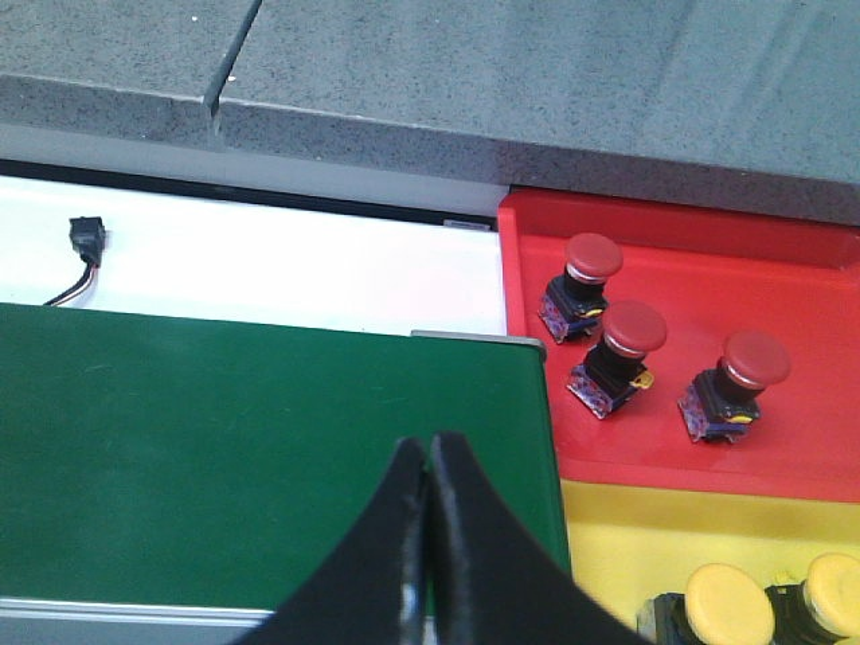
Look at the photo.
> Pushing the yellow button at column 730, row 612 rightward: does that bring it nearer the image centre?
No
> Should a centred tool travel away from or towards the right side of the frame to grab the yellow button at column 730, row 612?
Towards
> Which side of the image has the yellow tray at column 640, row 540 in it, left or right?
Right
> If this photo were printed and then turned round through a full circle, which side would the yellow tray at column 640, row 540 be on, right or left?
Right
